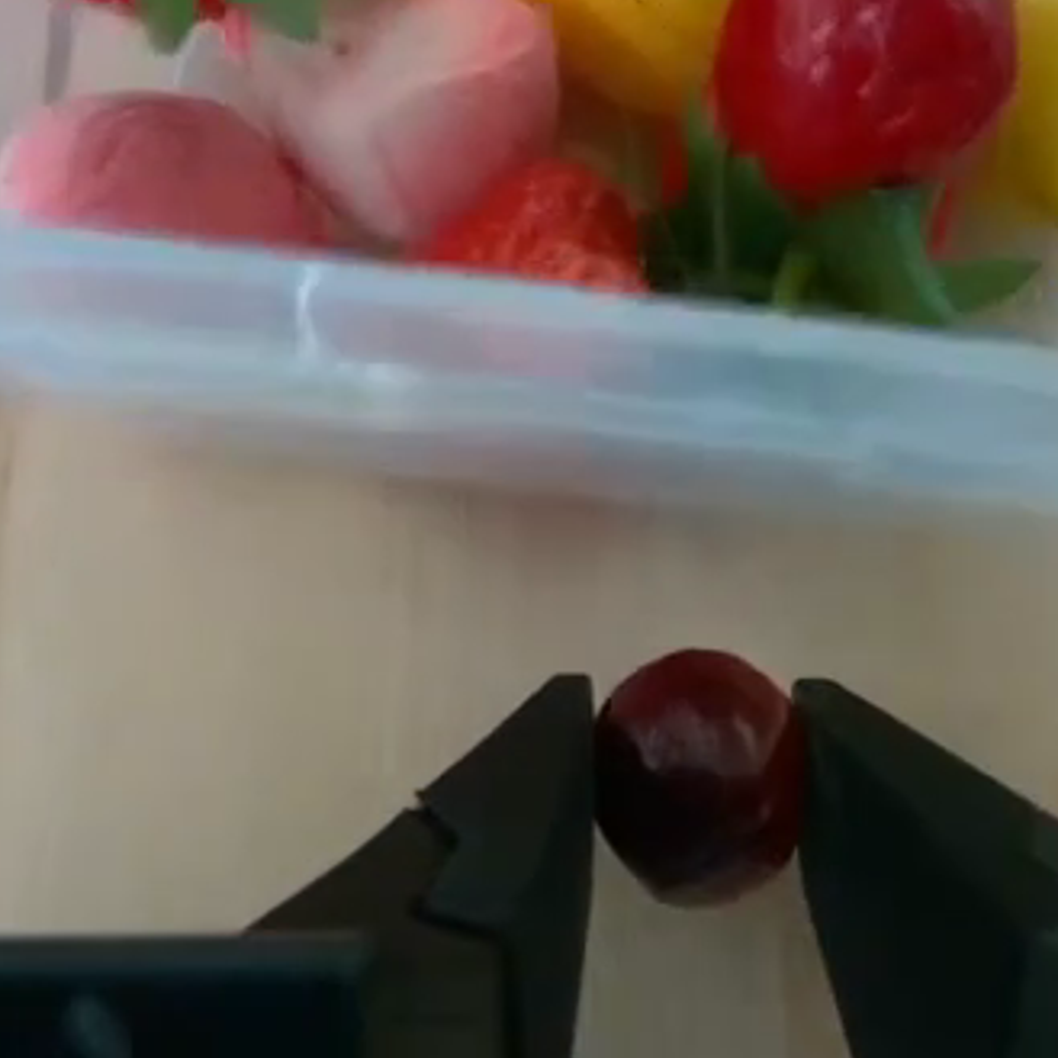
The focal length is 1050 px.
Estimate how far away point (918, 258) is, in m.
0.095
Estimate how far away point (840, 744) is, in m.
0.088
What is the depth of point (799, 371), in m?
0.061
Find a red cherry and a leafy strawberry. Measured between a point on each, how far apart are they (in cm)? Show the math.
Red cherry: at (696, 728), depth ≈ 9.7 cm
Leafy strawberry: at (866, 33), depth ≈ 8.4 cm
Difference across the image ≈ 6.0 cm
Depth difference = 9.7 - 8.4 = 1.3 cm
Total distance = sqrt(difference across the image^2 + depth difference^2) = sqrt(6.0^2 + 1.3^2) = 6.1 cm
